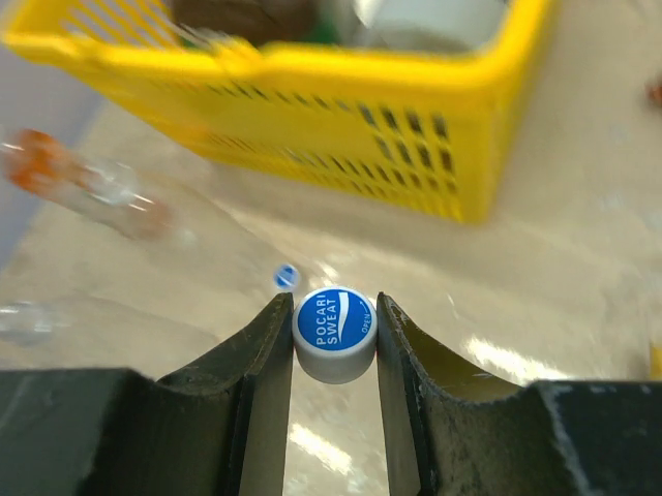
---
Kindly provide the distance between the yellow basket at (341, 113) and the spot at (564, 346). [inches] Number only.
10.0
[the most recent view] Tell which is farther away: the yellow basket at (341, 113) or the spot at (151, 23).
spot at (151, 23)
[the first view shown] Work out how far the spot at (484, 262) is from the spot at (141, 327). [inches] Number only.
16.0
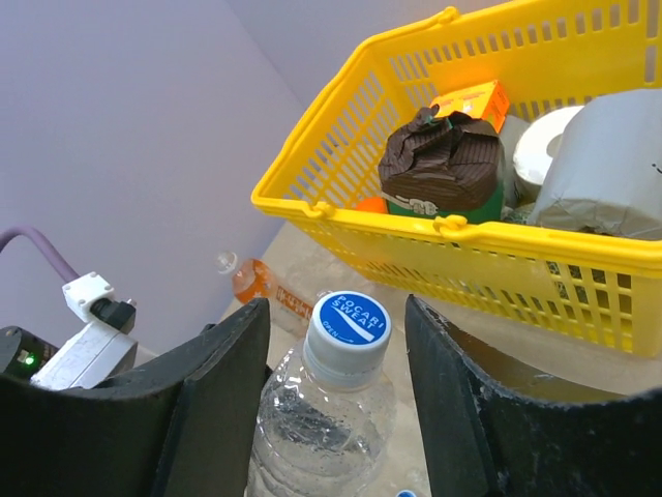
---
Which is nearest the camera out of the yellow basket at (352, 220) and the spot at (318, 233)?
yellow basket at (352, 220)
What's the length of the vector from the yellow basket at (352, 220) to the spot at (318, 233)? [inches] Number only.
5.6
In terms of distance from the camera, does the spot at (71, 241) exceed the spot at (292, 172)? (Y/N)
Y.
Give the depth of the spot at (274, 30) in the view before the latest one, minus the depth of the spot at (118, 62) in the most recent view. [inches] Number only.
-15.2
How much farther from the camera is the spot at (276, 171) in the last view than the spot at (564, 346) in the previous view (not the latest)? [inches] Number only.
7.9
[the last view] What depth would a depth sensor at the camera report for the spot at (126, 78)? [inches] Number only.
26.4
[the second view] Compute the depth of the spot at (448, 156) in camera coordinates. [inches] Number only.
14.2
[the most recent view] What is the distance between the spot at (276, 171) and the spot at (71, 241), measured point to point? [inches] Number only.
15.3
